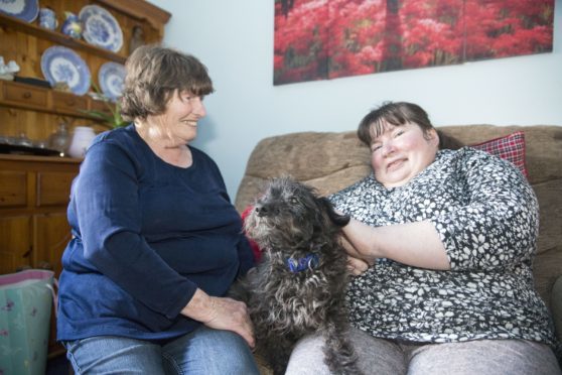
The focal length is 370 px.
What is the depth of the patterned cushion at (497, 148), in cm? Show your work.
Edges: (472, 145), (526, 175)
Actual span ≈ 28.6 cm
Span in the image = √((526 − 472)² + (175 − 145)²) = 62 px
Distance = focal length × actual span / span in the image = 370 × 28.6 / 62 = 170.7 cm
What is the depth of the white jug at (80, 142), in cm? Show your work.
Edges: (86, 126), (77, 158)
Actual span ≈ 27.2 cm
Span in the image = √((86 − 77)² + (158 − 126)²) = 33 px
Distance = focal length × actual span / span in the image = 370 × 27.2 / 33 = 305.0 cm
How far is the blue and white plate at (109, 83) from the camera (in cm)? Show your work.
Edges: (111, 61), (111, 99)
Actual span ≈ 37.0 cm
Span in the image = 99 − 61 = 38 px
Distance = focal length × actual span / span in the image = 370 × 37.0 / 38 = 360.3 cm
